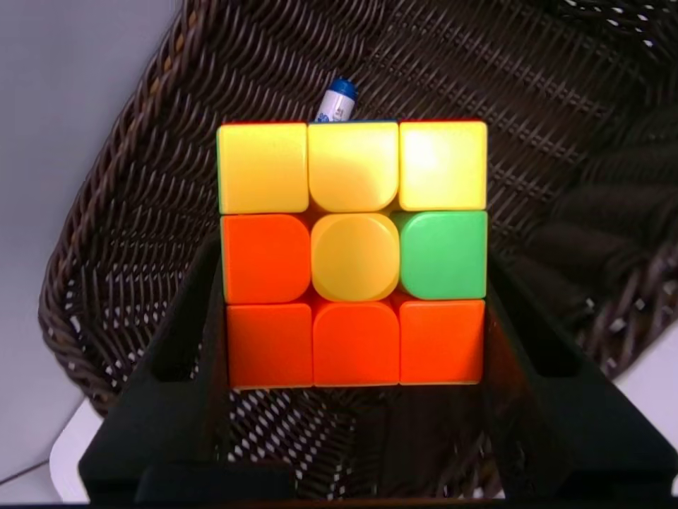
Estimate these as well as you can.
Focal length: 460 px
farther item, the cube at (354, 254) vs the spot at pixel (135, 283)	The spot at pixel (135, 283)
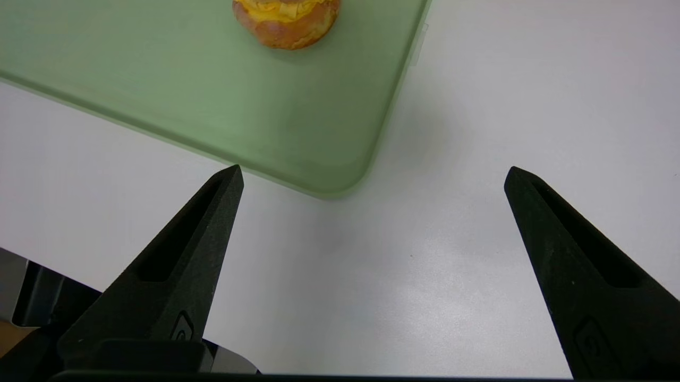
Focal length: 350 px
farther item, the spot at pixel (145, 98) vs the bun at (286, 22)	The spot at pixel (145, 98)
